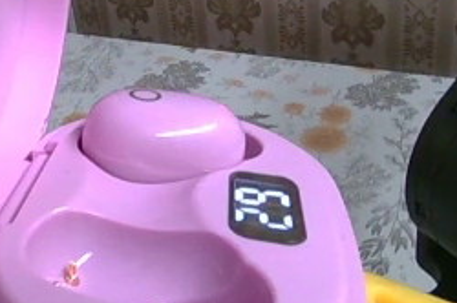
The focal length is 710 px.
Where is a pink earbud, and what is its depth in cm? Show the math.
Location: (143, 135)
Edges: (83, 135), (244, 135)
Size in the image = 244 - 83 = 161 px
Physical size ~ 2.1 cm
Distance from the camera = focal length * physical size / size in the image = 710 * 2.1 / 161 = 9.3 cm
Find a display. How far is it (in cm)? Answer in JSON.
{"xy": [265, 201], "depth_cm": 8.1}
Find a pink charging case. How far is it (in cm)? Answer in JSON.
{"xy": [156, 250], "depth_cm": 7.5}
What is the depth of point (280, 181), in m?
0.09
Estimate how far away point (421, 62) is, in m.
0.77
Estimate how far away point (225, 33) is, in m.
0.87
